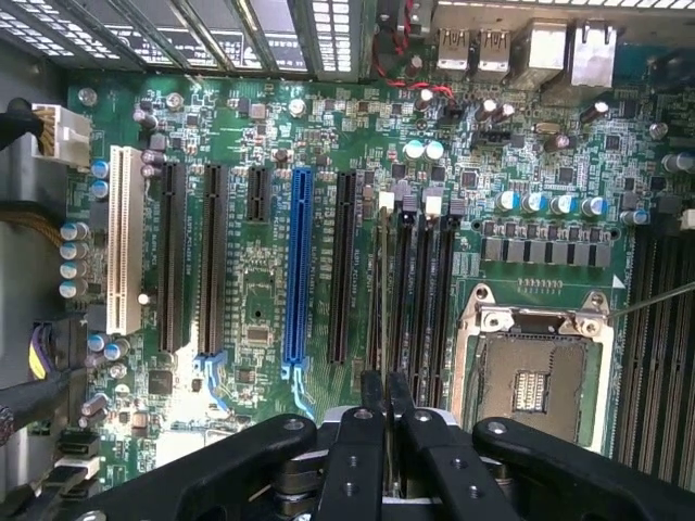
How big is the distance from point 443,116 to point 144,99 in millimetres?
138

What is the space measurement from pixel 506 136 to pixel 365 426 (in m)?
0.14

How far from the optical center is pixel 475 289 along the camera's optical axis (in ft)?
0.67

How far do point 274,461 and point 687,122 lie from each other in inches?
9.13

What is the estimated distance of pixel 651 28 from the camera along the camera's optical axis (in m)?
0.17

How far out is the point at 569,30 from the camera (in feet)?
0.56

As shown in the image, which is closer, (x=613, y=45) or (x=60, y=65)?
(x=613, y=45)

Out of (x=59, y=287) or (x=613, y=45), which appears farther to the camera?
(x=59, y=287)

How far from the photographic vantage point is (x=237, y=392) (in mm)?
210

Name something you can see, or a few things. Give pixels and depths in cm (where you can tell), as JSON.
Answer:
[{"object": "thin ram", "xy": [382, 294]}, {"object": "motherboard", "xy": [255, 294], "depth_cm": 20.6}]

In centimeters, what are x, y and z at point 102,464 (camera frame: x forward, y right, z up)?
(21.3, -12.3, -10.0)

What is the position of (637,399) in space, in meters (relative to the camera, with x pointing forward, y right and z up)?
(0.208, 0.143, -0.066)

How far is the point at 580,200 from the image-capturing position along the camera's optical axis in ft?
0.66

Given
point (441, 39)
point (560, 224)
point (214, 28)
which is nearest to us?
point (214, 28)

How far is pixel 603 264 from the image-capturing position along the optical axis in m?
0.20

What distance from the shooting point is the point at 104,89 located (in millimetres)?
199

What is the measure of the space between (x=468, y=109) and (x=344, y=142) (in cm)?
6.0

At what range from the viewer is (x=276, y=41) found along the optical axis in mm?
168
